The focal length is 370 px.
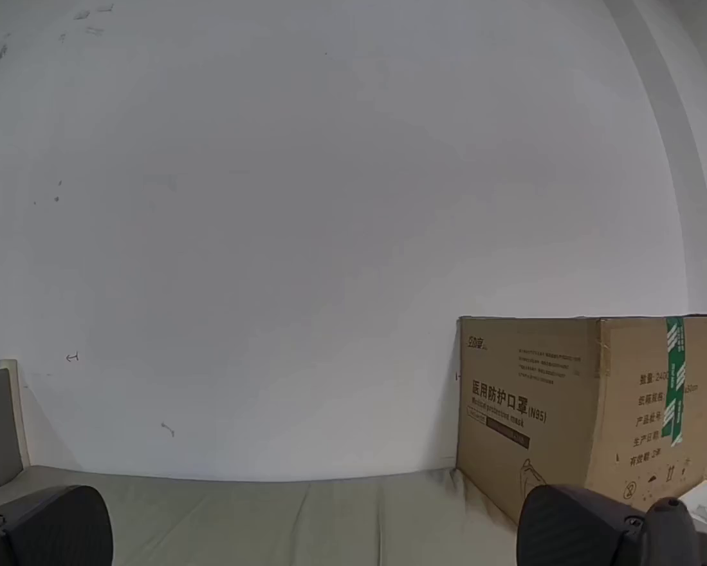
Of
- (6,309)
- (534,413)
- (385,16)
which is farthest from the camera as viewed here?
(385,16)

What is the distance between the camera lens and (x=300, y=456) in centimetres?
101.8

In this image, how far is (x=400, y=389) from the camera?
1.09 meters

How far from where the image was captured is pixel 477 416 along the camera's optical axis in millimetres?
989

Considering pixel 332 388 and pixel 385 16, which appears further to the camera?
pixel 385 16

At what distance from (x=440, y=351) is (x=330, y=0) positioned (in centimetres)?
139.0

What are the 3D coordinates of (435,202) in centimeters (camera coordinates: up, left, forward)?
(26.3, -27.0, 116.7)

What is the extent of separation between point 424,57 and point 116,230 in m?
1.25

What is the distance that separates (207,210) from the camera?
1.04m

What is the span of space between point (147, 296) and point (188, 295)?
5.30 inches

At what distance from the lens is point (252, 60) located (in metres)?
1.12

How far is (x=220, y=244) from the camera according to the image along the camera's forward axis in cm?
104.1

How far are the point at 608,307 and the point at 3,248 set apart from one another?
232.1cm

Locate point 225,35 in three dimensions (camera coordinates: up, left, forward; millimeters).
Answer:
(933, 440, 1112)

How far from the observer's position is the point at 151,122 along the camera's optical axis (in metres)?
1.04

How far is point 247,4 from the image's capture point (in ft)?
3.74

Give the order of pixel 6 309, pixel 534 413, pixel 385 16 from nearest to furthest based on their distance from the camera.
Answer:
pixel 534 413 < pixel 6 309 < pixel 385 16

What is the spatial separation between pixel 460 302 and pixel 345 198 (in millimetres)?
489

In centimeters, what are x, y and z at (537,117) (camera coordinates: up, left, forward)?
(67.2, -74.9, 128.1)

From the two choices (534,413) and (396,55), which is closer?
(534,413)

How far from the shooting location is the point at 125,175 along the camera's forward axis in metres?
1.01

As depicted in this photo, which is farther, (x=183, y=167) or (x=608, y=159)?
(x=608, y=159)

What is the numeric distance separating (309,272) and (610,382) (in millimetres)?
828
